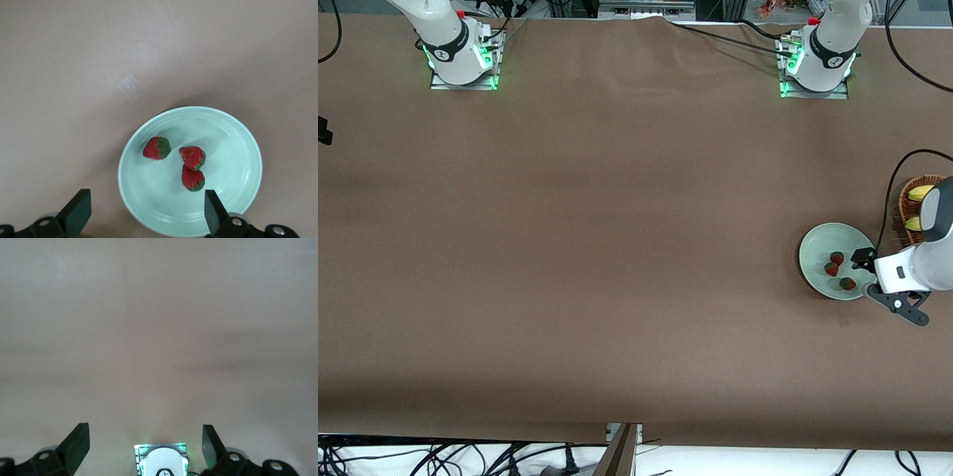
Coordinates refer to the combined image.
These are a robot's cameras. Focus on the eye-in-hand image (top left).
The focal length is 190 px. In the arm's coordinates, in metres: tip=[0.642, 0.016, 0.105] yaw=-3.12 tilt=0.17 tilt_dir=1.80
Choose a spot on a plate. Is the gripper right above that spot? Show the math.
Plate: pixel (149, 191)
Spot straight below the gripper: (149, 153)
Gap right in the picture ≈ -0.003 m
Gap up in the picture ≈ -0.069 m
Picture right, in the arm's axes = (cos(yaw), sin(yaw)) = (cos(-3.12), sin(-3.12)) = (-1.000, -0.022)
Picture up, in the arm's axes = (-sin(yaw), cos(yaw)) = (0.022, -1.000)
Move = gap right × picture right + gap up × picture up = -0.003 × (-1.000, -0.022) + (-0.069) × (0.022, -1.000) = (0.001, 0.069) m
Goal = tip + move = (0.642, 0.016) + (0.001, 0.069) = (0.643, 0.085) m
Distance to move = √(0.001² + 0.069²) = 0.069 m
Lined up (within 0.02 m)? 0.069 ≥ 0.02, so no
